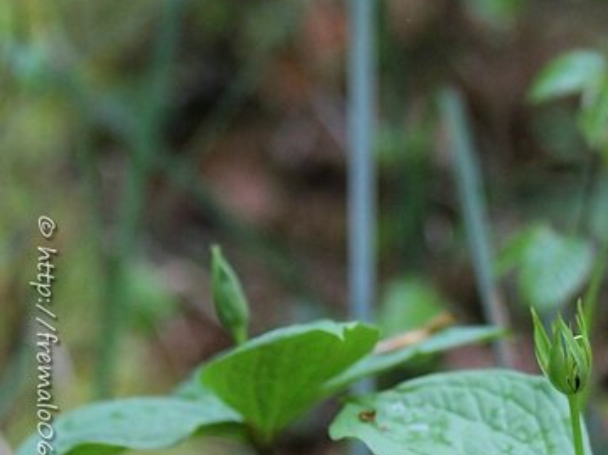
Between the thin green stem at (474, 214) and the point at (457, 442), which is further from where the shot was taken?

The farther one is the thin green stem at (474, 214).

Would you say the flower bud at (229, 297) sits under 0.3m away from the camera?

no

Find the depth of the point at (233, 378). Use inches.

Approximately 20.0in.

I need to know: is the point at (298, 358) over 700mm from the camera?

no

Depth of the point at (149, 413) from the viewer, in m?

0.532m from the camera.

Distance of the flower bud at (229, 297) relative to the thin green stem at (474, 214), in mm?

It's about 217mm.

